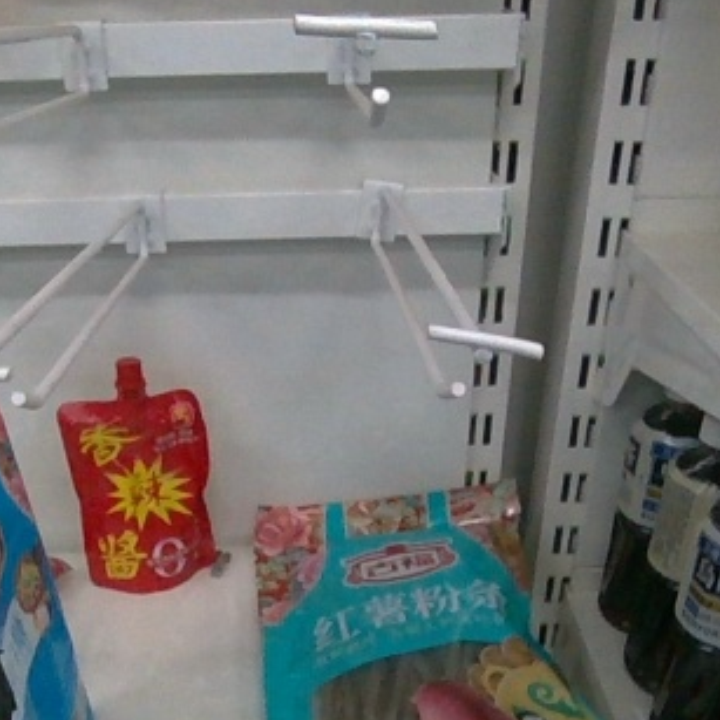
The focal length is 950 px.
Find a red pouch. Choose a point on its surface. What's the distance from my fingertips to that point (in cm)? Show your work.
Where the fingertips would meet: at (386, 697), depth ≈ 10.0 cm
Red pouch: at (137, 449), depth ≈ 65.6 cm
Ahead = object depth - fingertip depth = 65.6 - 10.0 = 55.6 cm
Right of the fingertips ≈ -12.5 cm
Down from the fingertips ≈ -4.7 cm
Total distance = √(ahead² + right² + down²) = √(55.6² + (-12.5)² + (-4.7)²) = 57.2 cm
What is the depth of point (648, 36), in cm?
58.4
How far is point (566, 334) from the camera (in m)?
0.69
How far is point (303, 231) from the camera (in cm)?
61.1
